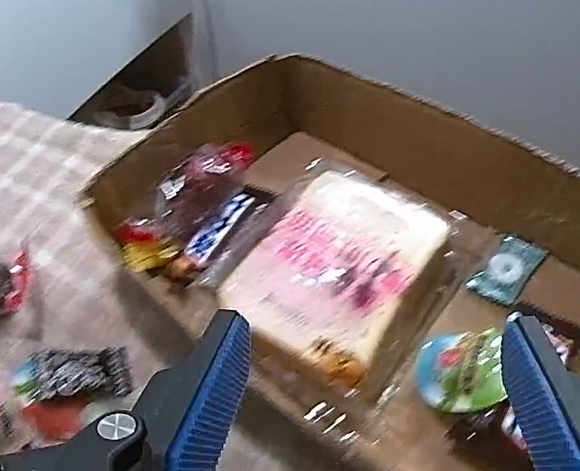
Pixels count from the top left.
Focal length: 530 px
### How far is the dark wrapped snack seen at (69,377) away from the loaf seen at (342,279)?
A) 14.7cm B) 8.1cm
A

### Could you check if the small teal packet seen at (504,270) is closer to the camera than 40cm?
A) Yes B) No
A

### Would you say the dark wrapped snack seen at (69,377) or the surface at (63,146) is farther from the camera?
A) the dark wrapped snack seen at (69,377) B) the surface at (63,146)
B

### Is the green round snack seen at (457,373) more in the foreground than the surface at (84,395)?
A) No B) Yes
B

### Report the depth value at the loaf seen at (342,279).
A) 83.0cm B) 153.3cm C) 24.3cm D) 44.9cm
C

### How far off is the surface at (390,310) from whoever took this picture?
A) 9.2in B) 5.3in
A

